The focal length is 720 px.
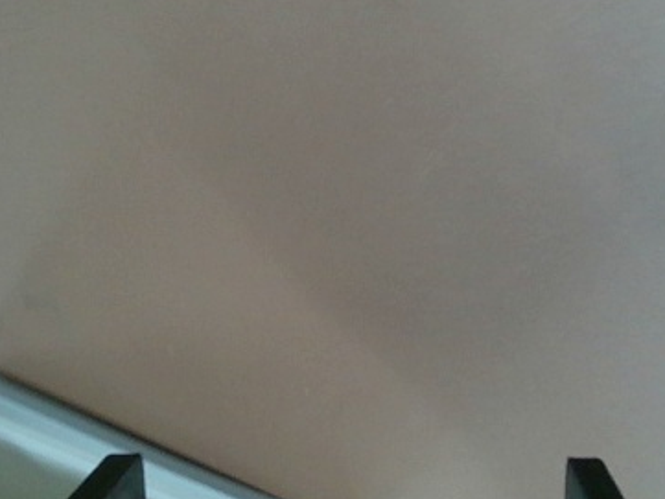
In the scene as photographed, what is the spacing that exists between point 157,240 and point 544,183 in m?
0.191

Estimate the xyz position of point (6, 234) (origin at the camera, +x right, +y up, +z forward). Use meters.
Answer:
(-0.166, 0.008, 0.381)

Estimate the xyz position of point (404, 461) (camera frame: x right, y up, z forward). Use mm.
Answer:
(46, -133, 453)

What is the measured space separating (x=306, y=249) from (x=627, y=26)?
0.177 metres

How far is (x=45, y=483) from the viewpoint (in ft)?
1.529

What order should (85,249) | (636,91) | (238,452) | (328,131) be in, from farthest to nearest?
(238,452)
(85,249)
(328,131)
(636,91)

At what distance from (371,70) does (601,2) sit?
92mm

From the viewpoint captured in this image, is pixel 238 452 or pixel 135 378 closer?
pixel 135 378

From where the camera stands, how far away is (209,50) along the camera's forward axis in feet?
0.965

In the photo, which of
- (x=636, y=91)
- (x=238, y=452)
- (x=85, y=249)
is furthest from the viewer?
(x=238, y=452)

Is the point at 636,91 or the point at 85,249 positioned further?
the point at 85,249

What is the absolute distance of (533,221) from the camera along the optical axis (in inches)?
12.55

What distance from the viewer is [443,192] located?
317 mm

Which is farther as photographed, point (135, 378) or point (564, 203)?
point (135, 378)

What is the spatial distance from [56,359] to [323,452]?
0.171m

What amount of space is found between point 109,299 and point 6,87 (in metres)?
0.126

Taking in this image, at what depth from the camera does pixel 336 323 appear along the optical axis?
15.03 inches

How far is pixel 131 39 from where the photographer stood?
0.975ft

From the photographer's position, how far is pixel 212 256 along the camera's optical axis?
0.366 m

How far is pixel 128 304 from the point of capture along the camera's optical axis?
0.400 m

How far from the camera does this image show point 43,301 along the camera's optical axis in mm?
409

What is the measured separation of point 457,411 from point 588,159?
18.2cm

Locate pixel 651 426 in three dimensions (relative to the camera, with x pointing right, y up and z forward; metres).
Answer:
(0.181, -0.101, 0.393)
